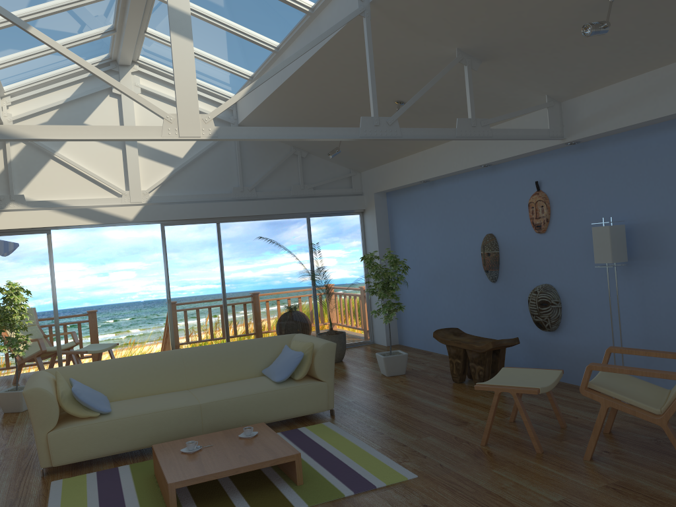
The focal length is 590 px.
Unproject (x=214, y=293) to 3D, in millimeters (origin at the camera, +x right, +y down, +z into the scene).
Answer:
(-1646, 531, 7787)

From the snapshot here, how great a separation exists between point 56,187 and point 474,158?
4.94 m

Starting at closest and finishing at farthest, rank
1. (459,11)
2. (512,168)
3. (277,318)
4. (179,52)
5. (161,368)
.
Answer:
(179,52), (459,11), (161,368), (512,168), (277,318)

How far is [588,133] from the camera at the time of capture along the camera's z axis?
15.9 ft

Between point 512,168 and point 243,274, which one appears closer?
point 512,168

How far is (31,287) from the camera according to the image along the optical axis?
6967mm

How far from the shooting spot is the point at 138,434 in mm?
4383

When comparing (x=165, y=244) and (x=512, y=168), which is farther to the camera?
(x=165, y=244)

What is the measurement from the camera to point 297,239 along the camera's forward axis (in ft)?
27.2

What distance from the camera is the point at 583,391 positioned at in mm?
3643

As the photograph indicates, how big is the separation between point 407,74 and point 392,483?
350 cm

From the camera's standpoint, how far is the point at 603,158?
16.3 feet

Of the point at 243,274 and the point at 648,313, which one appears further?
the point at 243,274

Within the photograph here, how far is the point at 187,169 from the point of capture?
7720 millimetres

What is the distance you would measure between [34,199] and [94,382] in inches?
124

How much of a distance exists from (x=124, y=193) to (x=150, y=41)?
6.10 ft

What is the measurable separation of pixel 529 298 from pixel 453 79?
221cm

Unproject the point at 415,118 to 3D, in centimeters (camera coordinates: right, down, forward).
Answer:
(82, -143, 622)

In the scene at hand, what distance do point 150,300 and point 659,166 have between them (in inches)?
459

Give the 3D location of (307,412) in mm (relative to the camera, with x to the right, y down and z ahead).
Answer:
(-254, 1347, 4947)

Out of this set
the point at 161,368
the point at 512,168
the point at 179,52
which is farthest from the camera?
the point at 512,168

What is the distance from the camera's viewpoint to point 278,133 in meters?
4.03

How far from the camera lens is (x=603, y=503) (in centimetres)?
307
